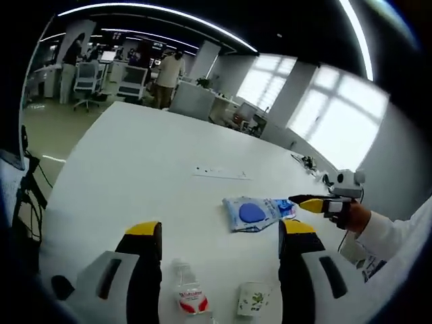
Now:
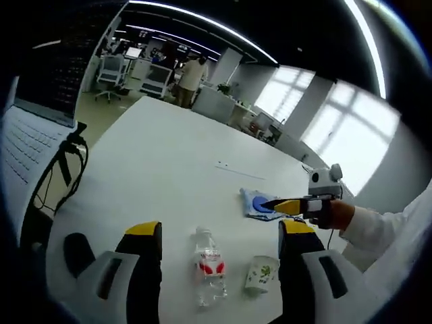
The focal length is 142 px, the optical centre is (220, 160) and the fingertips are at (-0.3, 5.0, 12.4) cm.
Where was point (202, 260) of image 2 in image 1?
[181, 299]
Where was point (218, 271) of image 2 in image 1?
[201, 308]
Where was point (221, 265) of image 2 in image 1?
[203, 302]
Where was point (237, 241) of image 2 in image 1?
[224, 264]
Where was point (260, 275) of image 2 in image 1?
[252, 303]
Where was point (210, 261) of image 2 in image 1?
[190, 300]
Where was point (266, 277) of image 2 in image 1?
[258, 304]
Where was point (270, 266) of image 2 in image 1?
[262, 293]
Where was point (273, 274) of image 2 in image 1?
[266, 299]
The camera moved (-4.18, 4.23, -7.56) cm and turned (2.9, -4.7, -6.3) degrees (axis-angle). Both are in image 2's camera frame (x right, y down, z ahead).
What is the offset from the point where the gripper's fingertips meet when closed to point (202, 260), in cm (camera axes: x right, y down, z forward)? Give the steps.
Same point in image 1: (181, 299)
Lens distortion: too large to triangulate
Estimated depth ≈ 20.4 cm
Right of the camera ≈ -3.2 cm
Down from the camera ≈ 17.7 cm
Offset = (right, down, depth) - fingertips = (-3.2, 17.7, 20.4) - (-0.3, 5.0, 12.4) = (-2.9, 12.7, 8.0) cm
Between the fingers? no
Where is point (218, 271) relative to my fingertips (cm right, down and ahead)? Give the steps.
Same point in image 1: (201, 308)
Lens distortion: too large to triangulate
Estimated depth ≈ 19.3 cm
Right of the camera ≈ -0.4 cm
Down from the camera ≈ 19.2 cm
Offset = (right, down, depth) - fingertips = (-0.4, 19.2, 19.3) - (-0.3, 5.0, 12.4) = (-0.1, 14.2, 6.9) cm
Between the fingers? no
